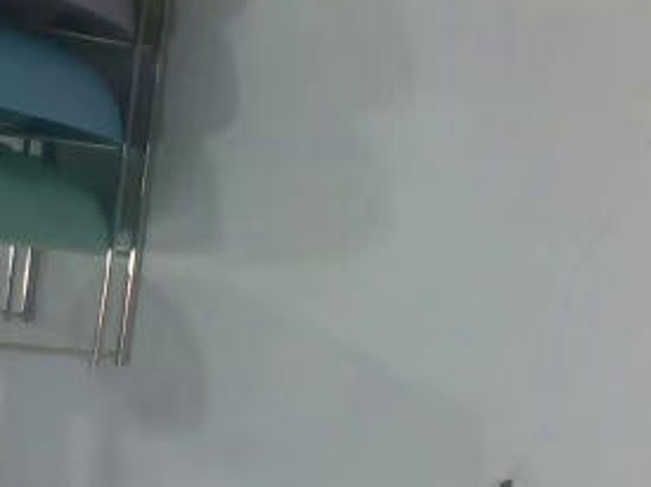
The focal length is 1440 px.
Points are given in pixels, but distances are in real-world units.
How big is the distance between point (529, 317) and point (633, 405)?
3.7cm

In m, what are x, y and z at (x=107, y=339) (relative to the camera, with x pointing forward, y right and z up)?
(0.514, -0.078, -0.035)

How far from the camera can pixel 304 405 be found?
1.354ft

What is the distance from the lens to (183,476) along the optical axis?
0.462 metres

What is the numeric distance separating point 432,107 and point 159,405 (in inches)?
6.15

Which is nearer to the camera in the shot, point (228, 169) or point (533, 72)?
point (533, 72)

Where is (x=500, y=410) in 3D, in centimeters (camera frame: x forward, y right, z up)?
(34.9, 4.1, -4.0)

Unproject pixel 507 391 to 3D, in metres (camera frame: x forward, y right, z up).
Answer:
(0.348, 0.043, -0.035)

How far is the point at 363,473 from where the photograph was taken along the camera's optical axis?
0.388 meters

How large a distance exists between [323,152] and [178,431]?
0.111m

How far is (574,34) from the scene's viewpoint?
1.133ft

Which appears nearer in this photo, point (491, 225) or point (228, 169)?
point (491, 225)

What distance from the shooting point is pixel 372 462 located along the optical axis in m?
0.385

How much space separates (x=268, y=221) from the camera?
1.442 ft

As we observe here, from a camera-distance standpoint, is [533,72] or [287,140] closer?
[533,72]

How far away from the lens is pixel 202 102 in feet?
1.571

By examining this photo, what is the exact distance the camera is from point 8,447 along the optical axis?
574 mm

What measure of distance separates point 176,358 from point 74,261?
8.8cm

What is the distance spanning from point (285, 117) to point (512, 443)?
0.453ft

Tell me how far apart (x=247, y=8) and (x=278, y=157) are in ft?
0.182

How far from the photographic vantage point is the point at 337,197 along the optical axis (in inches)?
16.20
